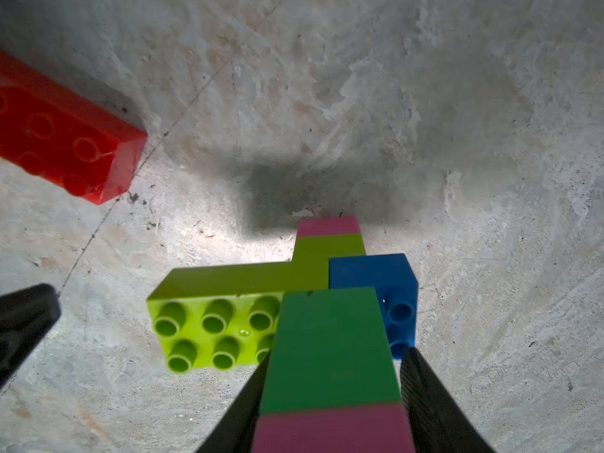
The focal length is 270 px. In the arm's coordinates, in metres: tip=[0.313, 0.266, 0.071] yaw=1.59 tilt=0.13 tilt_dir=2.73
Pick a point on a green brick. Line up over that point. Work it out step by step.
Green brick: at (332, 345)
Spot straight below the gripper: (332, 260)
Error right in the image ≈ -0.003 m
Error up in the image ≈ 0.024 m, ignoring height (the point only appears below the landing spot because of the viewpoint)
Image right, in the arm's axes = (cos(yaw), sin(yaw)) = (cos(1.59), sin(1.59)) = (-0.019, 1.000)
Image up, in the arm's axes = (-sin(yaw), cos(yaw)) = (-1.000, -0.019)
Move = error right × image right + error up × image up = -0.003 × (-0.019, 1.000) + 0.024 × (-1.000, -0.019) = (-0.024, -0.003) m
New position = tip + move = (0.313, 0.266) + (-0.024, -0.003) = (0.289, 0.263) m
Distance to move = √((-0.024)² + (-0.003)²) = 0.024 m
Already lined up (within 0.02 m)? 0.024 ≥ 0.02, so no
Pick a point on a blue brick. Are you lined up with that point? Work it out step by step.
Blue brick: at (377, 275)
Spot straight below the gripper: (332, 260)
Error right in the image ≈ 0.015 m
Error up in the image ≈ 0.023 m, ignoring height (the point only appears below the landing spot because of the viewpoint)
Image right, in the arm's axes = (cos(yaw), sin(yaw)) = (cos(1.59), sin(1.59)) = (-0.019, 1.000)
Image up, in the arm's axes = (-sin(yaw), cos(yaw)) = (-1.000, -0.019)
Move = error right × image right + error up × image up = 0.015 × (-0.019, 1.000) + 0.023 × (-1.000, -0.019) = (-0.023, 0.015) m
New position = tip + move = (0.313, 0.266) + (-0.023, 0.015) = (0.290, 0.281) m
Distance to move = √((-0.023)² + 0.015²) = 0.027 m
Lined up (within 0.02 m)? 0.027 ≥ 0.02, so no
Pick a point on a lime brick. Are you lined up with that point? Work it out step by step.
Lime brick: at (214, 330)
Spot straight below the gripper: (332, 260)
Error right in the image ≈ -0.045 m
Error up in the image ≈ 0.008 m, ignoring height (the point only appears below the landing spot because of the viewpoint)
Image right, in the arm's axes = (cos(yaw), sin(yaw)) = (cos(1.59), sin(1.59)) = (-0.019, 1.000)
Image up, in the arm's axes = (-sin(yaw), cos(yaw)) = (-1.000, -0.019)
Move = error right × image right + error up × image up = -0.045 × (-0.019, 1.000) + 0.008 × (-1.000, -0.019) = (-0.007, -0.045) m
New position = tip + move = (0.313, 0.266) + (-0.007, -0.045) = (0.306, 0.221) m
Distance to move = √((-0.007)² + (-0.045)²) = 0.046 m
Lined up (within 0.02 m)? 0.046 ≥ 0.02, so no
